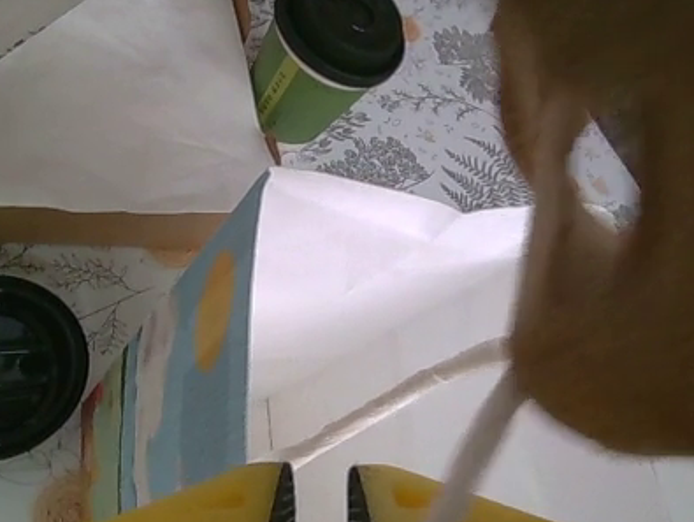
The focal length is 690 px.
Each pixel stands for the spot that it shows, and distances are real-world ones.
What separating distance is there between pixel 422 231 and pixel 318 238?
29 mm

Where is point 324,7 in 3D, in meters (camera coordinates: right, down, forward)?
(-0.014, -0.152, 0.406)

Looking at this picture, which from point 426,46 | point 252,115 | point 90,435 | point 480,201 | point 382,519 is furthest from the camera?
point 426,46

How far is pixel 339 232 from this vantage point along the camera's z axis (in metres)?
0.175

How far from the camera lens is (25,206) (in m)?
0.333

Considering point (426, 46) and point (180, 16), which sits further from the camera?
point (426, 46)

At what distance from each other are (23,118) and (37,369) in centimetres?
13.9

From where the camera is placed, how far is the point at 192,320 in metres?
0.194

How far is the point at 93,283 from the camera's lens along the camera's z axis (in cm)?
39.9

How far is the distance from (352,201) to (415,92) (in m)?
0.458

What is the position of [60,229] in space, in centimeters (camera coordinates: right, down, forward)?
(-16.0, -1.8, 37.3)

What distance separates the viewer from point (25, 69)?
1.262 ft

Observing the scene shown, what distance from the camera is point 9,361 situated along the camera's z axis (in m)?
0.342

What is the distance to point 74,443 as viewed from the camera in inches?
14.19

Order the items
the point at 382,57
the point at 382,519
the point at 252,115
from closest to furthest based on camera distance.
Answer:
the point at 382,519
the point at 382,57
the point at 252,115

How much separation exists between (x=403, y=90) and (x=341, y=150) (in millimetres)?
102

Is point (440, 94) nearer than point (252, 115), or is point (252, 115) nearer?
point (252, 115)

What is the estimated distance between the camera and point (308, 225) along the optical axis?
0.170 m

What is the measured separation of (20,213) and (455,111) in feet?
1.308

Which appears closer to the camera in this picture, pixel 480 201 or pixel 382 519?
pixel 382 519

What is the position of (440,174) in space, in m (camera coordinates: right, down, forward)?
(0.077, -0.072, 0.576)

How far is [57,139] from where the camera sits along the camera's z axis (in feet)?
1.212

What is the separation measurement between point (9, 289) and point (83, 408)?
74 mm
